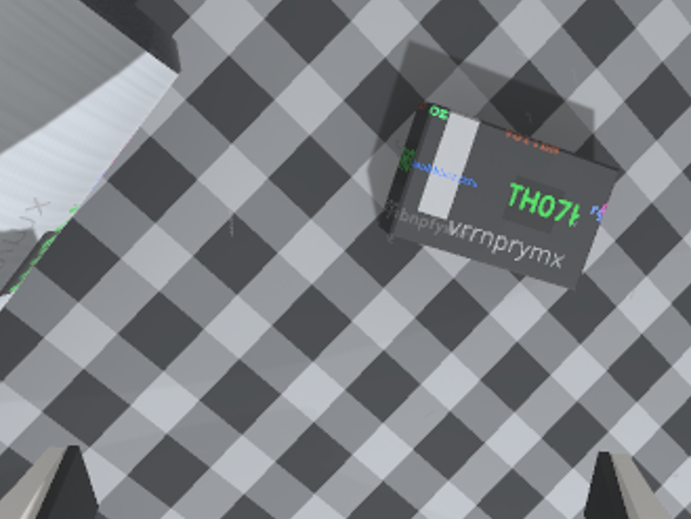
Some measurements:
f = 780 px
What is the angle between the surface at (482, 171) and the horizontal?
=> Approximately 0 deg.
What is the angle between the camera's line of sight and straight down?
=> Approximately 15 deg.
